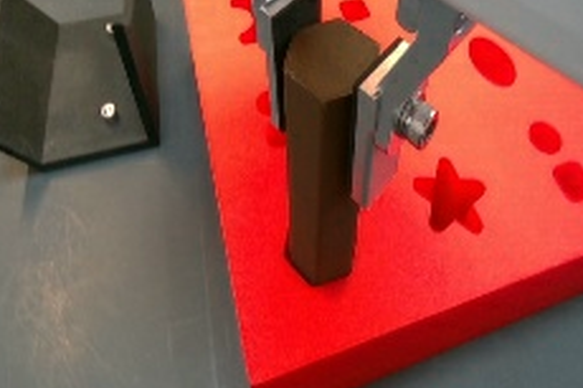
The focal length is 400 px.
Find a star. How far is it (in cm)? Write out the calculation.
Location: (452, 196)
Endpoints: (424, 195), (480, 195)
Size in pixels = 480 − 424 = 56 px
Actual size ≈ 2.9 cm
Depth = focal length × actual size ÷ size in pixels = 400 × 2.9 ÷ 56 = 20.7 cm
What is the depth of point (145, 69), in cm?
25.5
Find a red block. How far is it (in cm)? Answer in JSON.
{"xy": [525, 196], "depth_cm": 19.7}
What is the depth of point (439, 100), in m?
0.231
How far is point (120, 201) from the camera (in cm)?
25.0
